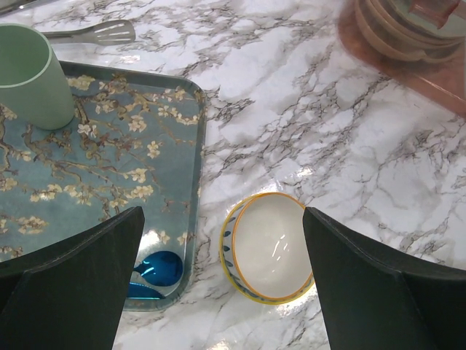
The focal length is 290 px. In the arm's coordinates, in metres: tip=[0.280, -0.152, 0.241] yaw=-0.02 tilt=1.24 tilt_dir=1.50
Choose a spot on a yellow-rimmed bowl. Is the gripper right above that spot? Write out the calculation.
Yellow-rimmed bowl: at (264, 258)
Where the gripper would land: (202, 255)
Gap right in the picture ≈ 0.077 m
Gap up in the picture ≈ -0.002 m
Picture right, in the arm's axes = (cos(yaw), sin(yaw)) = (cos(-0.02), sin(-0.02)) = (1.000, -0.020)
Picture up, in the arm's axes = (-sin(yaw), cos(yaw)) = (0.020, 1.000)
Move = gap right · picture right + gap up · picture up = 0.077 · (1.000, -0.020) + (-0.002) · (0.020, 1.000) = (0.077, -0.004) m
Target = tip + move = (0.280, -0.152) + (0.077, -0.004) = (0.357, -0.156) m
Length of the move = √(0.077² + (-0.004)²) = 0.077 m
Lined up (within 0.02 m)? 0.077 ≥ 0.02, so no
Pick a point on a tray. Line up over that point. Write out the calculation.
Tray: at (128, 149)
Where the gripper would land: (202, 255)
Gap right in the picture ≈ -0.105 m
Gap up in the picture ≈ 0.133 m
Picture right, in the arm's axes = (cos(yaw), sin(yaw)) = (cos(-0.02), sin(-0.02)) = (1.000, -0.020)
Picture up, in the arm's axes = (-sin(yaw), cos(yaw)) = (0.020, 1.000)
Move = gap right · picture right + gap up · picture up = -0.105 · (1.000, -0.020) + 0.133 · (0.020, 1.000) = (-0.102, 0.135) m
Target = tip + move = (0.280, -0.152) + (-0.102, 0.135) = (0.178, -0.017) m
Length of the move = √((-0.102)² + 0.135²) = 0.169 m
Lined up already (within 0.02 m)? 0.169 ≥ 0.02, so no
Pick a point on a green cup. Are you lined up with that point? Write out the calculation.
Green cup: at (34, 89)
Where the gripper would land: (202, 255)
Gap right in the picture ≈ -0.179 m
Gap up in the picture ≈ 0.147 m
Picture right, in the arm's axes = (cos(yaw), sin(yaw)) = (cos(-0.02), sin(-0.02)) = (1.000, -0.020)
Picture up, in the arm's axes = (-sin(yaw), cos(yaw)) = (0.020, 1.000)
Move = gap right · picture right + gap up · picture up = -0.179 · (1.000, -0.020) + 0.147 · (0.020, 1.000) = (-0.176, 0.151) m
Target = tip + move = (0.280, -0.152) + (-0.176, 0.151) = (0.104, -0.001) m
Length of the move = √((-0.176)² + 0.151²) = 0.232 m
Lined up (within 0.02 m)? 0.232 ≥ 0.02, so no
